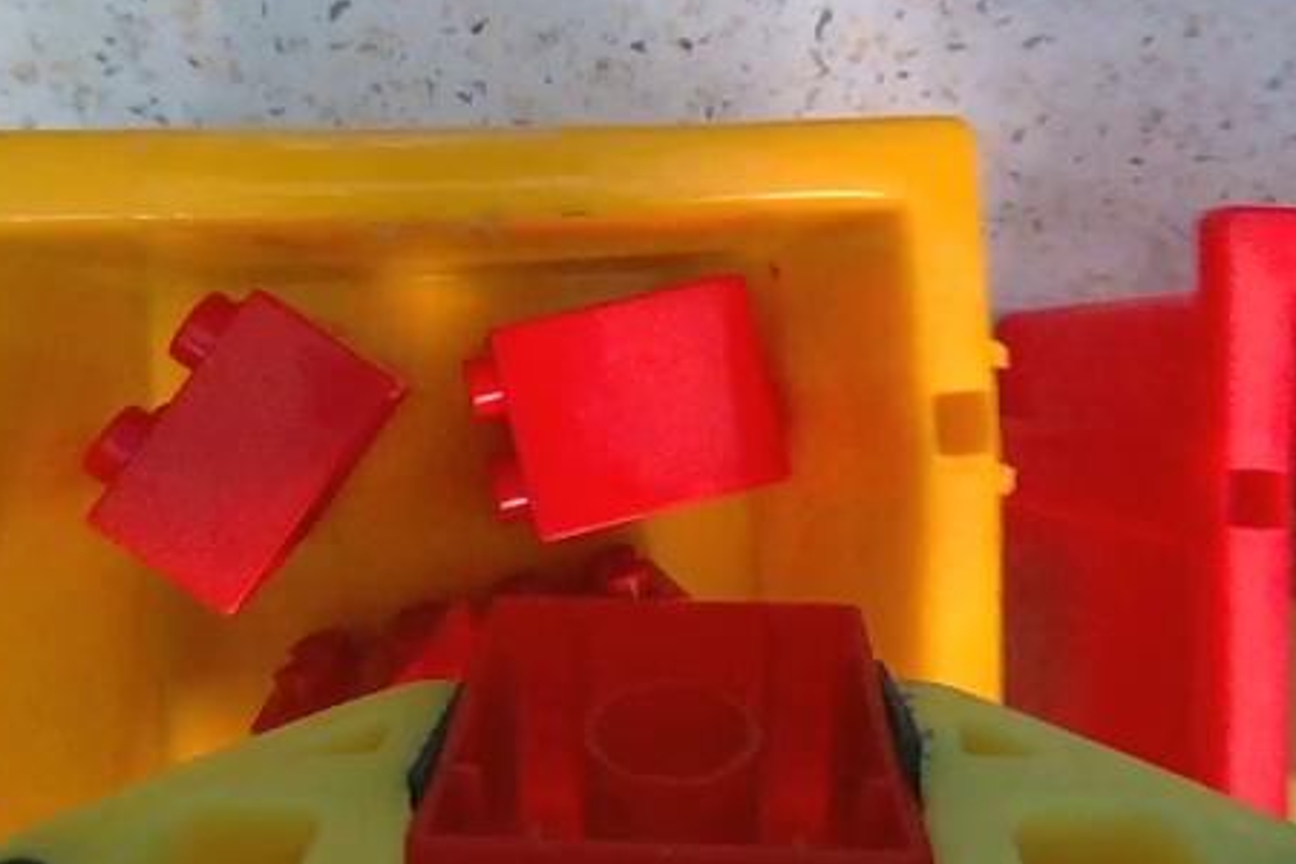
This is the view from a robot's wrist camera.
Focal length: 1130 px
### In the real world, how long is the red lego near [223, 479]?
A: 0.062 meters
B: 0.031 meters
B

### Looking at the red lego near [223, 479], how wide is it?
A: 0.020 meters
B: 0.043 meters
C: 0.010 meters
A

